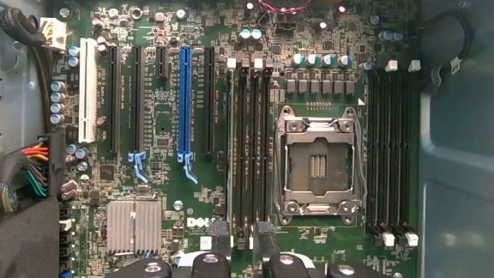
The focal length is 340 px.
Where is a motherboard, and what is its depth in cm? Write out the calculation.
Pixel: (202, 112)
Edges: (66, 136), (417, 136)
Apparent span = 417 − 66 = 351 px
Actual span ≈ 30.8 cm
Distance = focal length × actual span ÷ apparent span = 340 × 30.8 ÷ 351 = 29.8 cm
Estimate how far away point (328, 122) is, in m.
0.294
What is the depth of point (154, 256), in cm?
29.2
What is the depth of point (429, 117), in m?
0.294
